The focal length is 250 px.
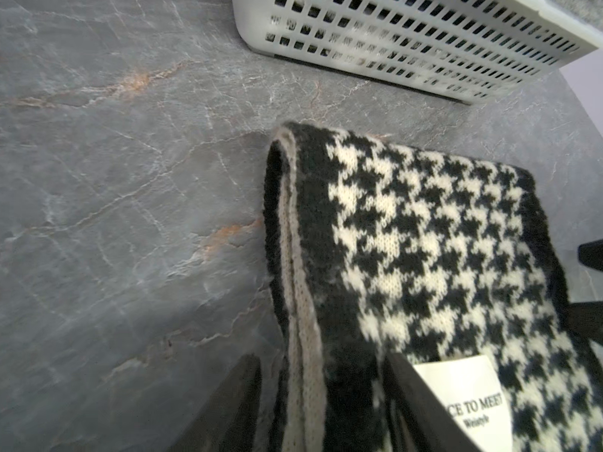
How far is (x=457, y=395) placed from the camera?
4.64 inches

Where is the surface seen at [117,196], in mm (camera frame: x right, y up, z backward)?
(-91, 14, -131)

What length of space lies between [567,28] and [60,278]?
0.319 m

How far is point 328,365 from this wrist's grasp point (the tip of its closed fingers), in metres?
0.009

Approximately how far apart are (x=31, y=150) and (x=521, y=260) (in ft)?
0.955

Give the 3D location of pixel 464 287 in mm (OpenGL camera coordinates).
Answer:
(97, -34, -145)

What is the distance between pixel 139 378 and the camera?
4.37 inches

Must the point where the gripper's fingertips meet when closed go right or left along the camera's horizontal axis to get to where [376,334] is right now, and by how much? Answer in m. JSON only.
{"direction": "right", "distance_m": 0.026}

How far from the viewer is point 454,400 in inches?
4.58

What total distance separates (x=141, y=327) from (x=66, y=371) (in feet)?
0.087

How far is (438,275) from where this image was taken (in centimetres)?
14.0

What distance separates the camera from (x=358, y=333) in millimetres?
97

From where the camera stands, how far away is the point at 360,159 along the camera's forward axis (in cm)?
13.4

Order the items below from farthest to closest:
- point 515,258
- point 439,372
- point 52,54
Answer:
point 515,258 → point 52,54 → point 439,372

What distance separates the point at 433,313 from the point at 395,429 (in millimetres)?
66

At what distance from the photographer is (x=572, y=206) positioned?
0.976 feet

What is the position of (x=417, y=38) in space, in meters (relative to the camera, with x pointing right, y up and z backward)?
(0.084, 0.127, -0.176)

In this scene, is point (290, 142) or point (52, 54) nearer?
point (290, 142)

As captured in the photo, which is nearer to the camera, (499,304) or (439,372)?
(439,372)

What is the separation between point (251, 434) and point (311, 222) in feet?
0.245

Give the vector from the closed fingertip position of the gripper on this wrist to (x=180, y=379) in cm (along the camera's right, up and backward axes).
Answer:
(-5.9, -1.4, -2.0)

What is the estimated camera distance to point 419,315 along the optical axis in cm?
12.7

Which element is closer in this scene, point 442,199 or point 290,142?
point 290,142

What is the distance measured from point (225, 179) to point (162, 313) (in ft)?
0.240

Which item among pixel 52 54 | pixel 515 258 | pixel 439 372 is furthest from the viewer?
pixel 515 258

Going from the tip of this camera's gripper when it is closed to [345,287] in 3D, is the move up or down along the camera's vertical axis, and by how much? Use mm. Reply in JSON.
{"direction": "up", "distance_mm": 25}

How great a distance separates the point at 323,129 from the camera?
0.423 feet
